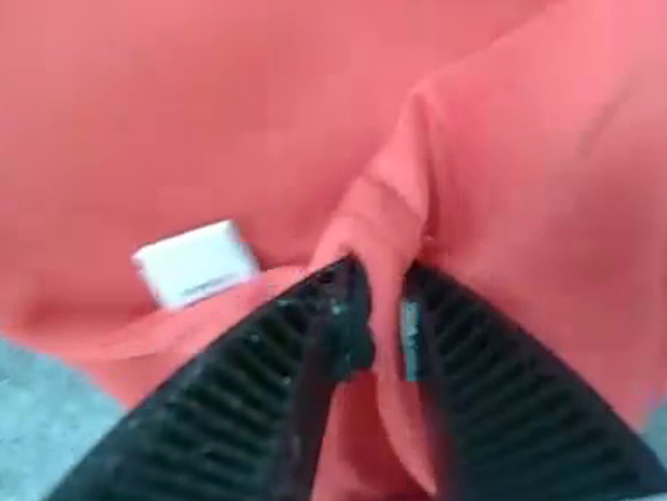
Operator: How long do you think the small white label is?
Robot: around 2.2 cm
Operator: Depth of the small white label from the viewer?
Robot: 15.7 cm.
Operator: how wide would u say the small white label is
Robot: That'd be about 1.4 cm.
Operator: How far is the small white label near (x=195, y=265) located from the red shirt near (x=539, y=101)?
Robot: Somewhere around 7.5 cm.
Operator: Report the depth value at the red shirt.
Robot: Roughly 14.8 cm.
